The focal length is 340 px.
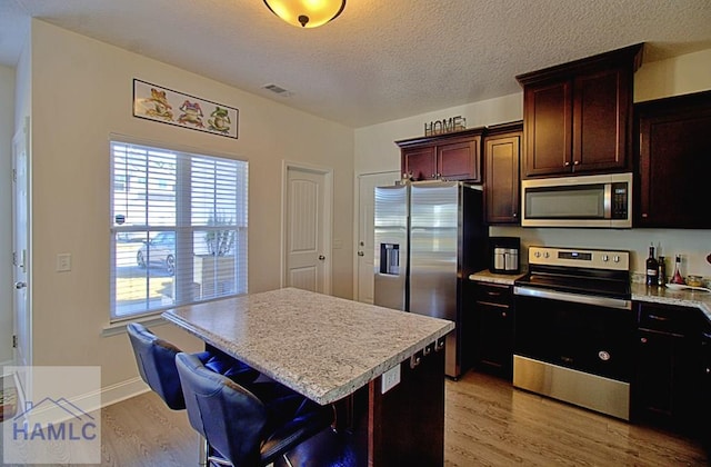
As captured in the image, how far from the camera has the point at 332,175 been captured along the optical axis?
4.60m

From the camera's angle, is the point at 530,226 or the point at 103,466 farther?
the point at 530,226

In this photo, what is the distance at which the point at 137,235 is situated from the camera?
2828 millimetres

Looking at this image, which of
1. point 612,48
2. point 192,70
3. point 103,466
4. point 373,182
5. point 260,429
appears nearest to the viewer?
point 260,429

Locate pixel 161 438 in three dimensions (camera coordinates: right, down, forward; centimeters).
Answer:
(-126, 133, 223)

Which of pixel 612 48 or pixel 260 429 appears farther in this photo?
pixel 612 48

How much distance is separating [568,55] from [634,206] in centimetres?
127

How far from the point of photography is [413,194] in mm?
3305

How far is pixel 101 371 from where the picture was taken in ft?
8.61

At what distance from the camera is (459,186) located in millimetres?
3051

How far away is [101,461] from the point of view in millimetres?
2010

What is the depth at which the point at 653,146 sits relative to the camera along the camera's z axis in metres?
2.54

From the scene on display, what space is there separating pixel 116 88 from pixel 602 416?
4.42 m

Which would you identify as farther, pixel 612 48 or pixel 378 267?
pixel 378 267

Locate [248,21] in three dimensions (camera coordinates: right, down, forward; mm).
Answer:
(-717, -1416, 2303)

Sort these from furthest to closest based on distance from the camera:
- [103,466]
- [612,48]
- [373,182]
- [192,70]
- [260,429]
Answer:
[373,182], [192,70], [612,48], [103,466], [260,429]

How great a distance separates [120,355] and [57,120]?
5.89 feet

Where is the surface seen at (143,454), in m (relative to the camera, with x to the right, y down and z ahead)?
(-1.28, 1.33, 2.08)

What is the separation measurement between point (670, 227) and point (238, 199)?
366 cm

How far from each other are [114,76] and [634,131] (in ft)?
13.1

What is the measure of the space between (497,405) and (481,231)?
1.57 m

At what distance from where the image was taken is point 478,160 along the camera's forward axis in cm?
343

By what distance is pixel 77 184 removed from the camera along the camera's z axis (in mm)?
2498
